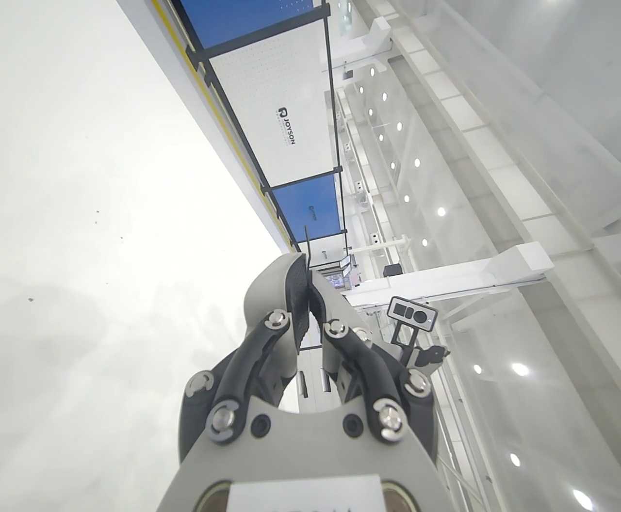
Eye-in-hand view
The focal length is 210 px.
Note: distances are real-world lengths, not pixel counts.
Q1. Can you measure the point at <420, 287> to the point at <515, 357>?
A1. Roughly 169.8 cm.

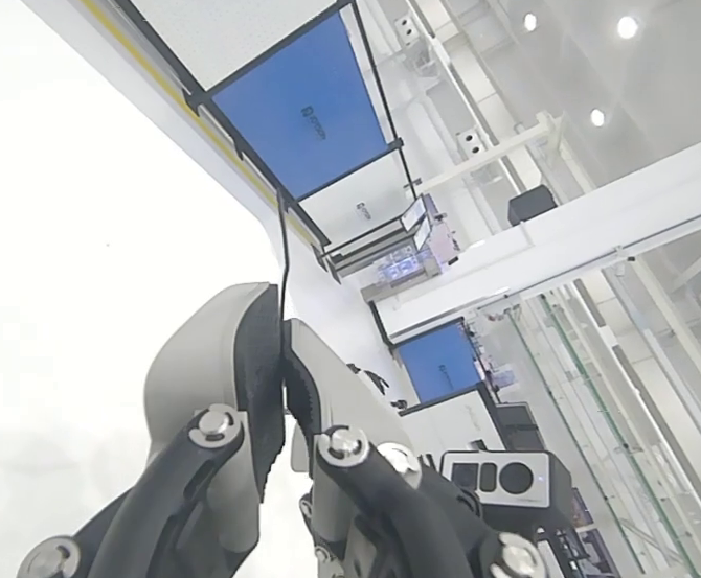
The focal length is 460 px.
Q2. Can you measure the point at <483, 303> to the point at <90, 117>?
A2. Roughly 336.0 cm.

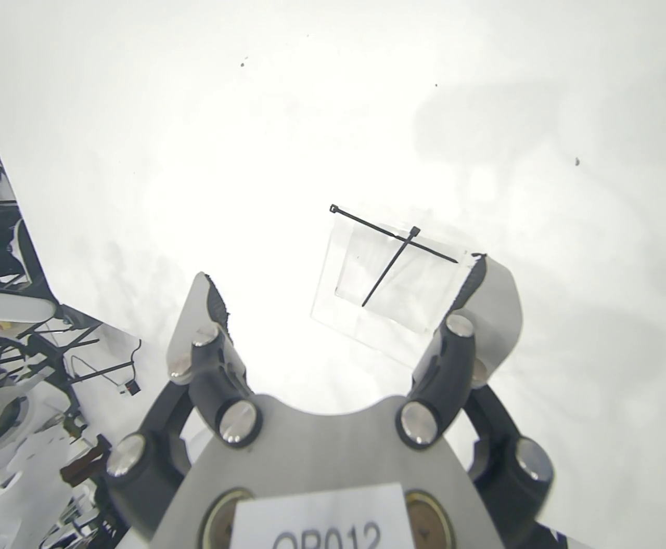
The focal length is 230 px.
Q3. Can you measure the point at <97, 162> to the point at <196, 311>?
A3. Roughly 36.6 cm.

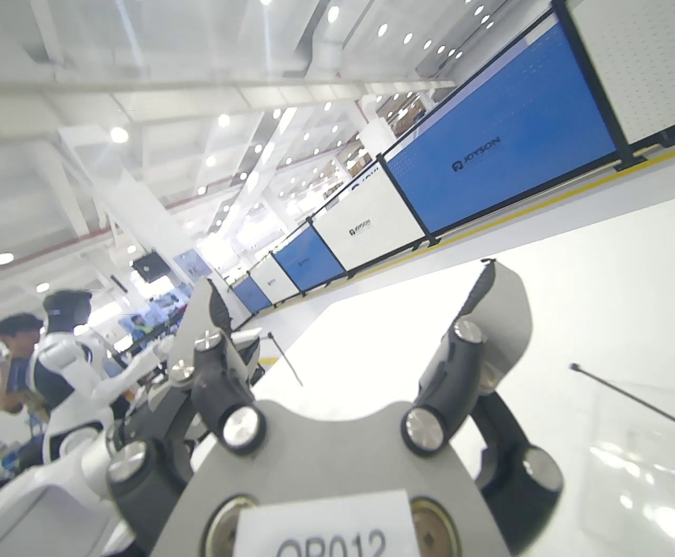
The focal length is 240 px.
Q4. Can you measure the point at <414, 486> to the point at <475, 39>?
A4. Roughly 685.2 cm.

